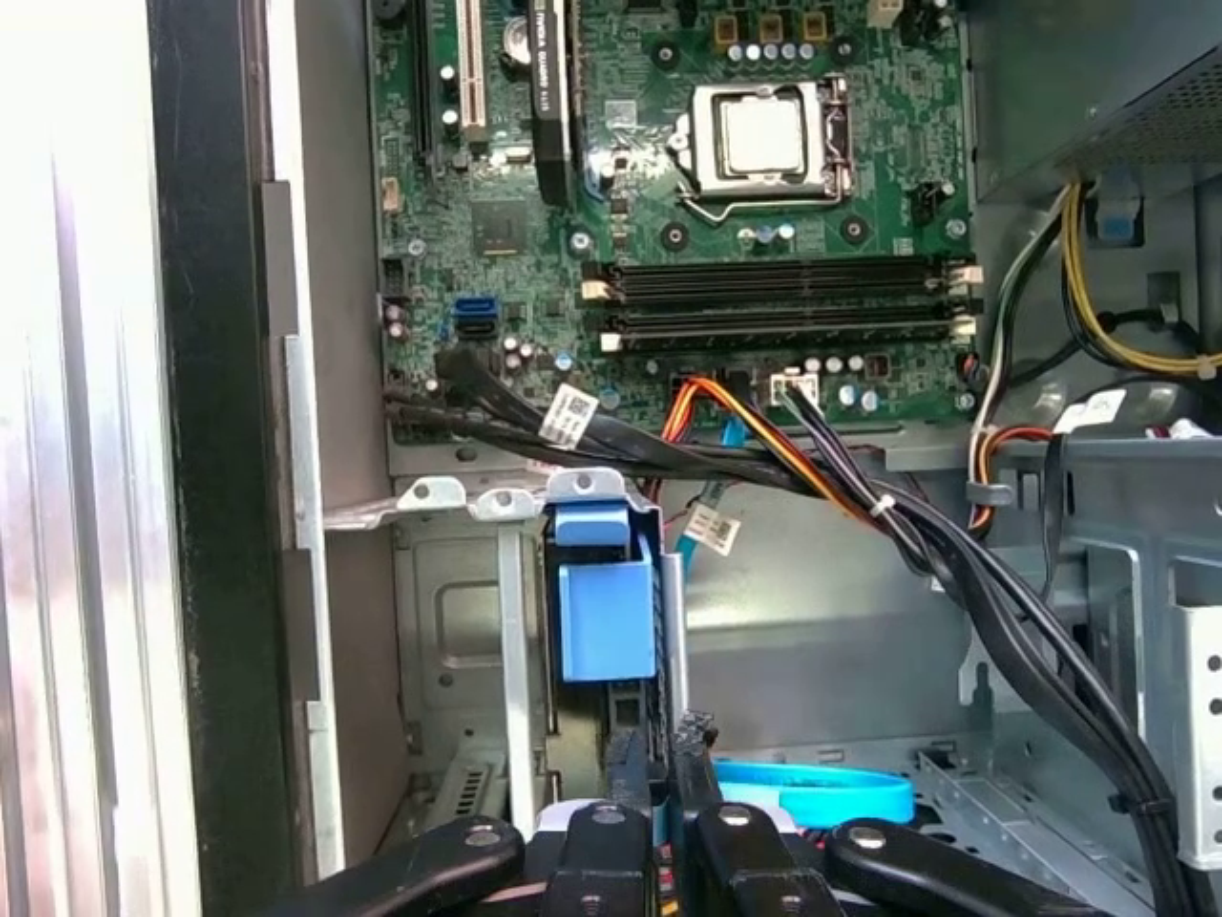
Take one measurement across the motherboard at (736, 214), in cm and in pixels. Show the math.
Physical size ≈ 24.4 cm
Edges: (380, 214), (969, 214)
Size in the image = 969 − 380 = 589 px
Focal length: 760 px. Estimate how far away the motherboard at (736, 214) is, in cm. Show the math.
Distance = focal length × physical size / size in the image = 760 × 24.4 / 589 = 31.5 cm
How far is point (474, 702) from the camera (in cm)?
32.2
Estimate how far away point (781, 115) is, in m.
0.309
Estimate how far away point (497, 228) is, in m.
0.307
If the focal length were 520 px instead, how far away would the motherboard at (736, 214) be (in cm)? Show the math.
Distance = focal length × physical size / size in the image = 520 × 24.4 / 589 = 21.5 cm
